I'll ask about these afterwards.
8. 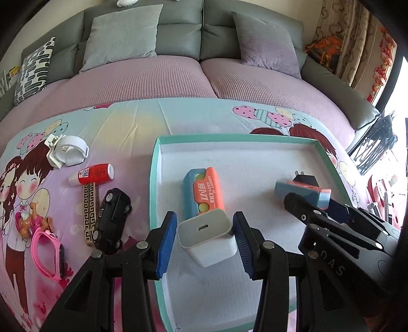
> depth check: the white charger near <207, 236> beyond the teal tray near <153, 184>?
No
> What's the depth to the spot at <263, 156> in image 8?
235 mm
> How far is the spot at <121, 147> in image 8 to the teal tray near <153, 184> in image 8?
106 mm
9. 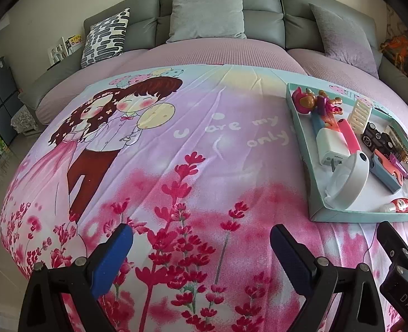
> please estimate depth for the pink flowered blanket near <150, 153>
208 mm
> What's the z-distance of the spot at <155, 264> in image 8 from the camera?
68 mm
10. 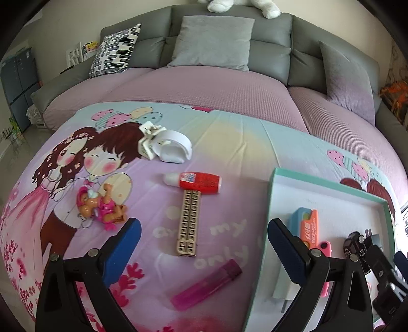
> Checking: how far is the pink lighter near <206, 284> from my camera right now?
130 mm
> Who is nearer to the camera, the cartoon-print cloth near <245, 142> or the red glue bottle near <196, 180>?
The red glue bottle
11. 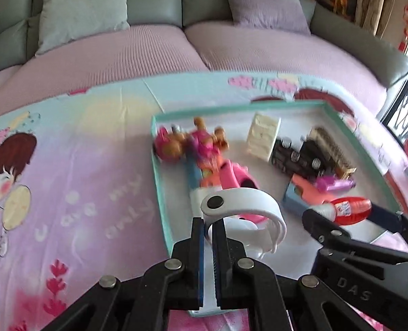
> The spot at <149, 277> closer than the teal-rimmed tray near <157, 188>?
Yes
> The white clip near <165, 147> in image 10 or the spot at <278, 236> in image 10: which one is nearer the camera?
The spot at <278, 236> in image 10
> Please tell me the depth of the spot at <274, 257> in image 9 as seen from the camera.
116 mm
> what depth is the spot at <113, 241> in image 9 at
80 mm
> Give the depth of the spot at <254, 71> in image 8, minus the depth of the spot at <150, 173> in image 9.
345 mm
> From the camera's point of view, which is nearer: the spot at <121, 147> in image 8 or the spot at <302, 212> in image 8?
The spot at <302, 212> in image 8
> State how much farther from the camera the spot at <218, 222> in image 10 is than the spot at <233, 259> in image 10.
34 mm
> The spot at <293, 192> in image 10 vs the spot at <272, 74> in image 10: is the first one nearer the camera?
Yes
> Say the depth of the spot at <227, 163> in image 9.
188 mm
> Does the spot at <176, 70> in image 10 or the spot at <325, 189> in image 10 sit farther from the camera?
The spot at <176, 70> in image 10
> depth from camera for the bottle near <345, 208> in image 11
155 mm
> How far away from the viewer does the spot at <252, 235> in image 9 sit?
133 mm
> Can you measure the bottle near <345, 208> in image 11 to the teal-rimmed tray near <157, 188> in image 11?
177 mm
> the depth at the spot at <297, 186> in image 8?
144 mm
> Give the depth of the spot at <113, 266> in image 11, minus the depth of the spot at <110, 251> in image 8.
39 mm
